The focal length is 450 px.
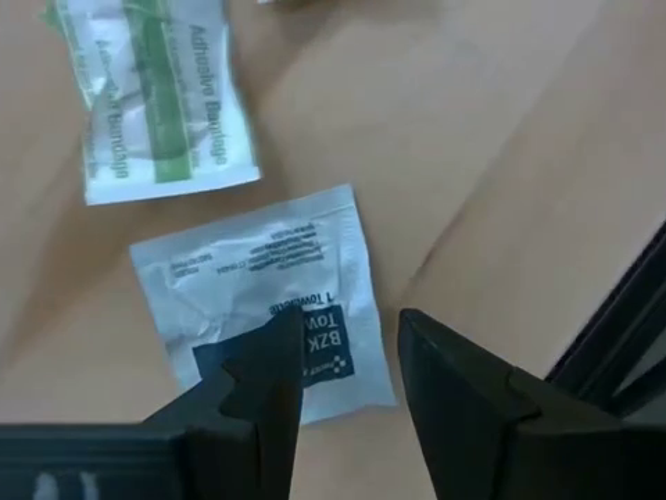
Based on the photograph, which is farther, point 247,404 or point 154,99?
point 154,99

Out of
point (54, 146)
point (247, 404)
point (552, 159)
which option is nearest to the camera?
point (247, 404)

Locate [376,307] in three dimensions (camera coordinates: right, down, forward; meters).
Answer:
(0.011, 0.014, 0.112)

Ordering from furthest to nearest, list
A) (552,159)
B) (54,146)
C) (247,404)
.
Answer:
(552,159) → (54,146) → (247,404)

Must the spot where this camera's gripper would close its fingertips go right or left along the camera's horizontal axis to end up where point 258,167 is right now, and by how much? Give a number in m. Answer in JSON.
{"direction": "left", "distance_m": 0.021}

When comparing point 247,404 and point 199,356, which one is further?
point 199,356

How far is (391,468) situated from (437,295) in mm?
52

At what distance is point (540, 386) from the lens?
70 millimetres

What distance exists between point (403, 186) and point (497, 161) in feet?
0.079

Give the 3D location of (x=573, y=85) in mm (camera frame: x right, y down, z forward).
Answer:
(57, -39, 109)

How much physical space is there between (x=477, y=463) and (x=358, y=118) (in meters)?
0.071

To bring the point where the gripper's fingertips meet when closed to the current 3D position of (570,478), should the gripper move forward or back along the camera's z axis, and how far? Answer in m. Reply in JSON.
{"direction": "back", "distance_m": 0.061}

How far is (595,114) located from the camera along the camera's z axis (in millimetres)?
112

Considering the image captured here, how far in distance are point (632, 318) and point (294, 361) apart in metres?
0.098

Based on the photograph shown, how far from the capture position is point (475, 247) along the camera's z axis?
114 mm

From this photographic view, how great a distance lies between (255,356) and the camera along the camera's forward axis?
0.251 feet

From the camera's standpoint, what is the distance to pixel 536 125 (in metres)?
0.110

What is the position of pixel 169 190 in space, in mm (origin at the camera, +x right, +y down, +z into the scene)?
(-34, -12, 91)

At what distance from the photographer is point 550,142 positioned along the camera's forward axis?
0.365 ft

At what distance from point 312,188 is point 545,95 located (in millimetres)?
60

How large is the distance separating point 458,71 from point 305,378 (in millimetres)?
81

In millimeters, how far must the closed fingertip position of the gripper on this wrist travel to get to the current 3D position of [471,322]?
32

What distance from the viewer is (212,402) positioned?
0.200 ft

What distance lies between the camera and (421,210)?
10.9 centimetres

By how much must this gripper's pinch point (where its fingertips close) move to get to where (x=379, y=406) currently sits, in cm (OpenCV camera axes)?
(0.7, 2.1, 1.0)

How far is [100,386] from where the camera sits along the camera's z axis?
0.338 feet
